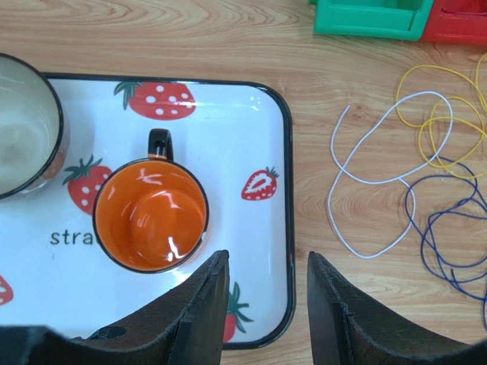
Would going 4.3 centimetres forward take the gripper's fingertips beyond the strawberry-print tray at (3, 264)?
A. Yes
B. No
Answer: B
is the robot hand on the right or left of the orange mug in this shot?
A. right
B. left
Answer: A
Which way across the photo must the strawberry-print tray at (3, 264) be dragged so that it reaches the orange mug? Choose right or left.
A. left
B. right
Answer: B
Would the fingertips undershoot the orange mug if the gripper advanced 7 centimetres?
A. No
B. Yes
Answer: B
